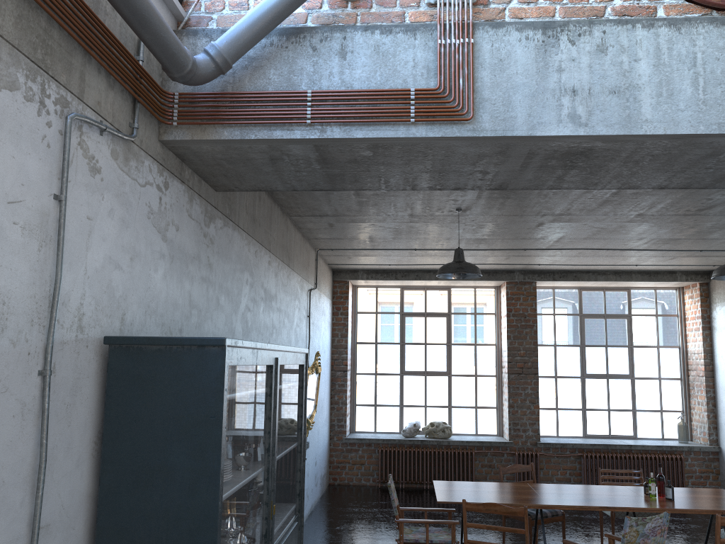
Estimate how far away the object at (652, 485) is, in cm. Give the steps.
Endpoints: (651, 472), (653, 498)
Physical size ~ 26.3 cm
Apparent size = sqrt((653 - 651)**2 + (498 - 472)**2) = 26 px
Focal length ~ 630 px
Distance from the camera = focal length * physical size / apparent size = 630 * 26.3 / 26 = 637.3 cm
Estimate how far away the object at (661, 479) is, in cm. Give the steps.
Endpoints: (660, 464), (661, 498)
Physical size ~ 34.4 cm
Apparent size = sqrt((661 - 660)**2 + (498 - 464)**2) = 34 px
Distance from the camera = focal length * physical size / apparent size = 630 * 34.4 / 34 = 637.4 cm
